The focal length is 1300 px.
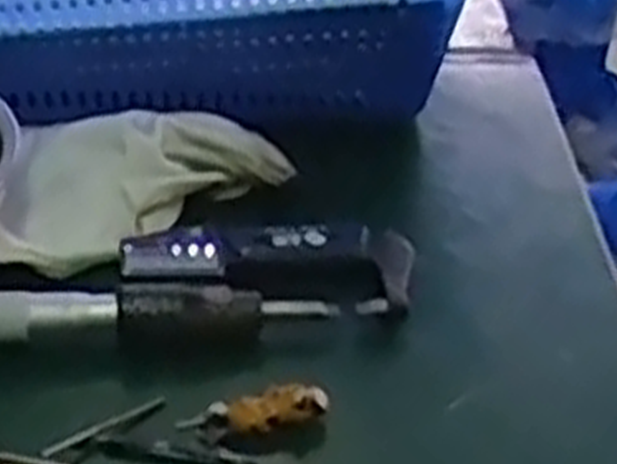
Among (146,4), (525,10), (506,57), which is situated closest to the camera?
(146,4)

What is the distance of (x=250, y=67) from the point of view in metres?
0.538

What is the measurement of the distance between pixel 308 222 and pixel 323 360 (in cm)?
6.5

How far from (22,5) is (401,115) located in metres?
0.168

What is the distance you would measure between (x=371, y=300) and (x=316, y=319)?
2.1 cm

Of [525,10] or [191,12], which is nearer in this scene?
[191,12]

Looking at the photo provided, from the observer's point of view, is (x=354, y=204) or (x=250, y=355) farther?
(x=354, y=204)

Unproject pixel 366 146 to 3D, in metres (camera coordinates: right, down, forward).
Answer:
(0.024, -0.036, 0.558)

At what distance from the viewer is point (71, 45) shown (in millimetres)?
528

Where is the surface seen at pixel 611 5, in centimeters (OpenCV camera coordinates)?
(36.0, -27.1, 159.1)

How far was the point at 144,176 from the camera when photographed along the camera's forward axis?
49.8cm

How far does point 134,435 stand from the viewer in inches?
16.84

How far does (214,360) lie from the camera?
0.455 m

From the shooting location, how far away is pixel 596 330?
467 mm

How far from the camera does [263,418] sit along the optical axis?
426 millimetres

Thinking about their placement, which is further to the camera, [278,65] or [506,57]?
[506,57]

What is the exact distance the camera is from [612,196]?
5.129 feet

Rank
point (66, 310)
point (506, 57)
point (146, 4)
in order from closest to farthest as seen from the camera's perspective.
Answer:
point (66, 310) → point (146, 4) → point (506, 57)

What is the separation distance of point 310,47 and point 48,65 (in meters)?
0.109

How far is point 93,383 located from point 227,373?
0.155 ft

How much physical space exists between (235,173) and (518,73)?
0.166 metres

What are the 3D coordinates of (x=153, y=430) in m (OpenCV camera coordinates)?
(-0.051, 0.065, 0.427)

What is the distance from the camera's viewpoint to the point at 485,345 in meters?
0.468
